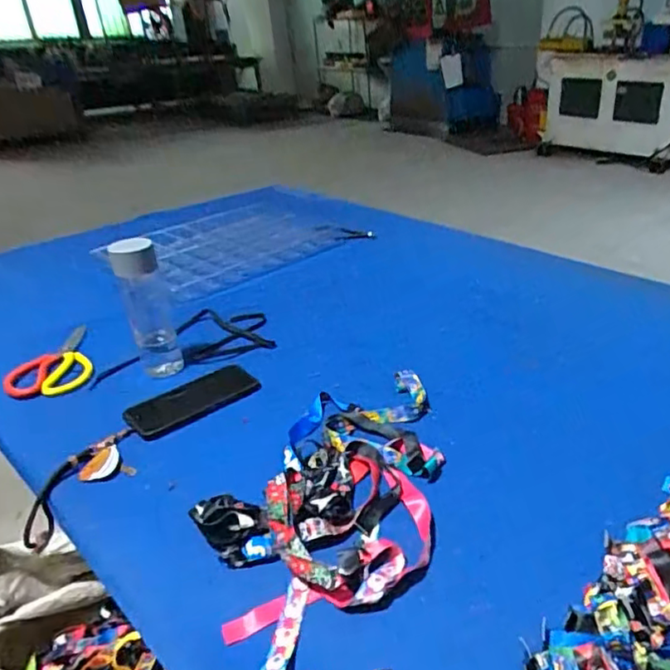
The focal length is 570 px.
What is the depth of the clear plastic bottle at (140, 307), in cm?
82.1
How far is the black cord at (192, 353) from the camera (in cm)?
94.2
